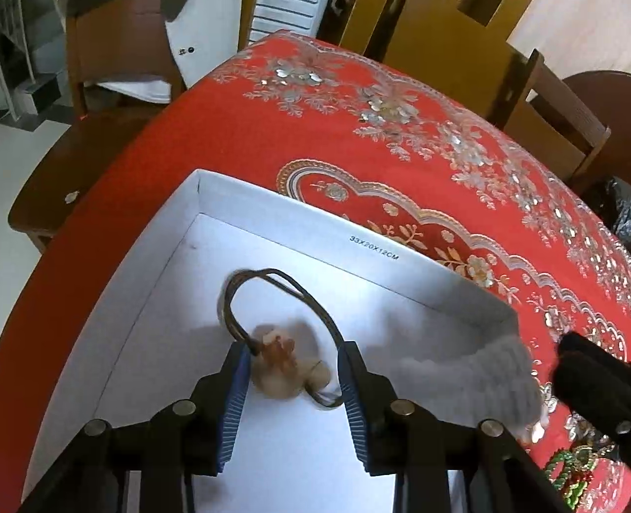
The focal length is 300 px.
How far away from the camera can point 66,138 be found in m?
0.56

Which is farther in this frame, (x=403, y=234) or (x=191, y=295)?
(x=403, y=234)

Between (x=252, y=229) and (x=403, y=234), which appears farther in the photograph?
(x=403, y=234)

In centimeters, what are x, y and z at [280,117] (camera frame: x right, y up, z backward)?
(-2.8, 11.8, -23.6)

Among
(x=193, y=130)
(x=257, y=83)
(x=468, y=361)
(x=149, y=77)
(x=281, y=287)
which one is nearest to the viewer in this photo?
(x=468, y=361)

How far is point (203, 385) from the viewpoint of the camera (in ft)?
0.28

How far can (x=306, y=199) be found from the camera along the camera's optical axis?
196 millimetres

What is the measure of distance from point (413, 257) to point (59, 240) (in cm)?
20.4

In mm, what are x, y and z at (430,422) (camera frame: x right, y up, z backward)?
(31, -44, -68)

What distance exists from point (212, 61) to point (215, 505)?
81.9 cm

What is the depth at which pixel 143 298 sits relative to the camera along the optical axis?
5.01 inches

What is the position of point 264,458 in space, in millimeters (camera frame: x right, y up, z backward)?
(-21, -89, -111)

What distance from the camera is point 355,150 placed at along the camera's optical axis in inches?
9.40

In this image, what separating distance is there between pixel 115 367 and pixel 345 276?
13.0 cm

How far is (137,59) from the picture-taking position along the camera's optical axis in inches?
21.38

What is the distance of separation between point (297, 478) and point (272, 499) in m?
0.02

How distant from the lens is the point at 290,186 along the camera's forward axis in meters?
0.20

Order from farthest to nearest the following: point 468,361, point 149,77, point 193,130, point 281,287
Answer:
point 149,77
point 193,130
point 281,287
point 468,361

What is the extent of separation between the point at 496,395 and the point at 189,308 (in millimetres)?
154

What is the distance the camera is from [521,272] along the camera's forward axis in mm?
235

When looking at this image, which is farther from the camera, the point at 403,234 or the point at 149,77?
the point at 149,77

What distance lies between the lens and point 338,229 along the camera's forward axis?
0.15 meters

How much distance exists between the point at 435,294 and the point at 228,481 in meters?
0.15
